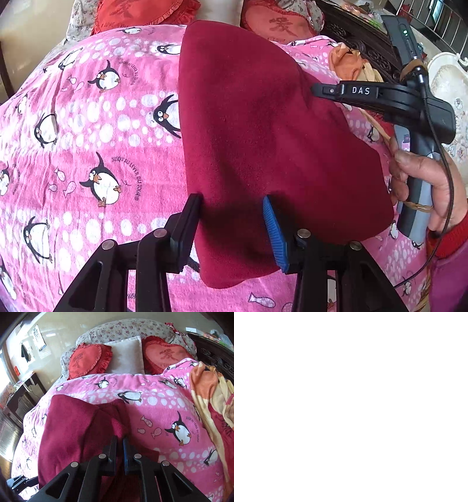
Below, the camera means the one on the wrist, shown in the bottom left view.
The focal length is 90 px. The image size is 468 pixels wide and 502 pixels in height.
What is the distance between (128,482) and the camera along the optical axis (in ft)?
0.29

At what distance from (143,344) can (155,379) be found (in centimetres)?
52.5

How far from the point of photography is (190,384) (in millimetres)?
200

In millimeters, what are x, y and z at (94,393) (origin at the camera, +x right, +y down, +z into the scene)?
(-59, -58, 221)

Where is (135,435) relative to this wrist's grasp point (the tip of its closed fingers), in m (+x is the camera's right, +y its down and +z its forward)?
(0.029, -0.003, 0.022)

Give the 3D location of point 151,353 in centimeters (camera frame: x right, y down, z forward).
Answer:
(24.0, -44.5, 49.1)

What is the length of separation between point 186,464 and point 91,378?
36.8 centimetres

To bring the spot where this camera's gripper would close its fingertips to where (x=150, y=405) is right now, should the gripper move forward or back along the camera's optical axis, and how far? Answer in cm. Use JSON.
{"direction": "forward", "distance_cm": 2.7}

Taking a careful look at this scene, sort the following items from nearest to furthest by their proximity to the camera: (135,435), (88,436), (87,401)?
(88,436), (135,435), (87,401)

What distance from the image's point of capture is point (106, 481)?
0.284 feet

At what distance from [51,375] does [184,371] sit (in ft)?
5.54

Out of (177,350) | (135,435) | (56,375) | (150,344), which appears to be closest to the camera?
(135,435)

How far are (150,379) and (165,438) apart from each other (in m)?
0.17

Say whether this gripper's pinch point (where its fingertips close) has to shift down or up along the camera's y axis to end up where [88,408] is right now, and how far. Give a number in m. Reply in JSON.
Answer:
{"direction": "up", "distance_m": 0.047}

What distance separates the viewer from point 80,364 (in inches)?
20.09

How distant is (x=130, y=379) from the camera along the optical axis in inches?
9.48

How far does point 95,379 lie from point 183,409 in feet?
0.89

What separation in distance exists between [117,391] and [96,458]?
16.8 centimetres

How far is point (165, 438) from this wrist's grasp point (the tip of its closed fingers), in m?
0.08

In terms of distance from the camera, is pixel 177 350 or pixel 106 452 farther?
pixel 177 350

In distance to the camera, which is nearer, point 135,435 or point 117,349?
point 135,435

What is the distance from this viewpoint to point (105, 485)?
85mm

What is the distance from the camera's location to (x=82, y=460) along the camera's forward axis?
0.10 m

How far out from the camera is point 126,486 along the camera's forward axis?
3.38 inches

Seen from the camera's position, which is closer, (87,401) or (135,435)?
(135,435)

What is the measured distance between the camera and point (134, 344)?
474 millimetres

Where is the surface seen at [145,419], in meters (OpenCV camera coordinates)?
(0.050, 0.006, 0.155)
